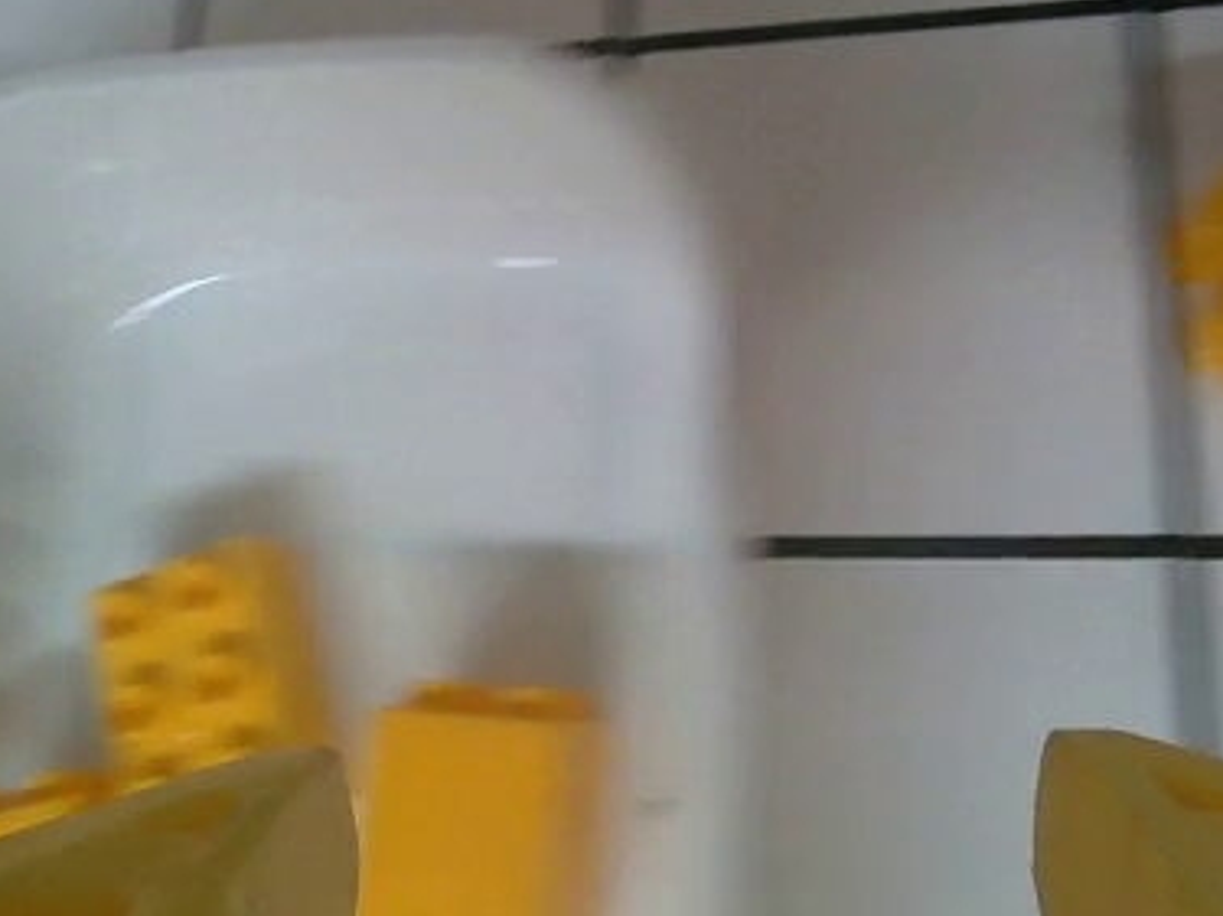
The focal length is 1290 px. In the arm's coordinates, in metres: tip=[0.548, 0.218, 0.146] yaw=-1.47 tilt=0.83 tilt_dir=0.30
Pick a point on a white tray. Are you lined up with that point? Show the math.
White tray: at (360, 301)
Going straight down, the gripper lands at: (859, 796)
Error right in the picture: about -0.088 m
Error up in the picture: about 0.092 m
Picture right, in the arm's axes = (cos(yaw), sin(yaw)) = (cos(-1.47), sin(-1.47)) = (0.101, -0.995)
Picture up, in the arm's axes = (-sin(yaw), cos(yaw)) = (0.995, 0.101)
Move = error right * picture right + error up * picture up = -0.088 * (0.101, -0.995) + 0.092 * (0.995, 0.101) = (0.083, 0.097) m
Goal = tip + move = (0.548, 0.218) + (0.083, 0.097) = (0.631, 0.315) m
Length of the move = sqrt(0.083^2 + 0.097^2) = 0.128 m
Lined up (within 0.02 m)? 0.128 >= 0.02, so no
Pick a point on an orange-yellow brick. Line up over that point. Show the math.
Orange-yellow brick: at (484, 832)
Going straight down, the gripper lands at: (859, 796)
Error right in the picture: about -0.052 m
Error up in the picture: about -0.004 m
Picture right, in the arm's axes = (cos(yaw), sin(yaw)) = (cos(-1.47), sin(-1.47)) = (0.101, -0.995)
Picture up, in the arm's axes = (-sin(yaw), cos(yaw)) = (0.995, 0.101)
Move = error right * picture right + error up * picture up = -0.052 * (0.101, -0.995) + (-0.004) * (0.995, 0.101) = (-0.009, 0.051) m
Goal = tip + move = (0.548, 0.218) + (-0.009, 0.051) = (0.539, 0.269) m
Length of the move = sqrt((-0.009)^2 + 0.051^2) = 0.052 m
Lined up before the move (within 0.02 m)? 0.052 >= 0.02, so no
